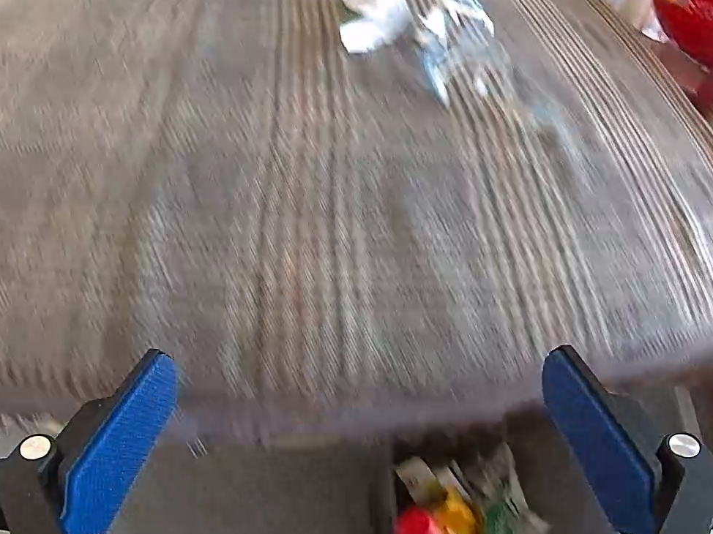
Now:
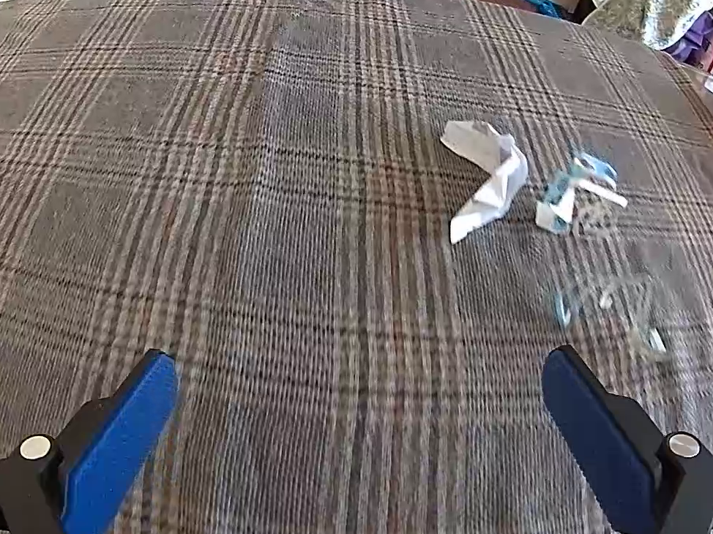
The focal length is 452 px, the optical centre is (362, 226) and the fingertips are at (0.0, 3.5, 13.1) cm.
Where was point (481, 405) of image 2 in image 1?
[372, 142]
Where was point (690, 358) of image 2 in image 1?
[573, 136]
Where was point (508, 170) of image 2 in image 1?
[390, 7]
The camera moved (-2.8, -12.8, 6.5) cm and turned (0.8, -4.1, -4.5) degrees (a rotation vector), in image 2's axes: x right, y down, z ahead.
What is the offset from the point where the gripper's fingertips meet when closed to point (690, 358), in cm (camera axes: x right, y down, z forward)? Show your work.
Same point in image 1: (573, 136)
Lens distortion: too large to triangulate
Depth ~ 21.5 cm
Right of the camera ~ 20.2 cm
Down from the camera ~ 8.2 cm
Offset = (right, down, depth) - fingertips = (20.2, 8.2, 21.5) - (0.0, 3.5, 13.1) = (20.2, 4.7, 8.4) cm
Between the fingers? no
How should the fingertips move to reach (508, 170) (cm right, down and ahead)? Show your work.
Same point in image 1: (390, 7)
Lens distortion: too large to triangulate
Depth ~ 23.2 cm
Right of the camera ~ 7.8 cm
Down from the camera ~ -3.0 cm
Offset = (right, down, depth) - fingertips = (7.8, -3.0, 23.2) - (0.0, 3.5, 13.1) = (7.8, -6.5, 10.1) cm
Between the fingers? no
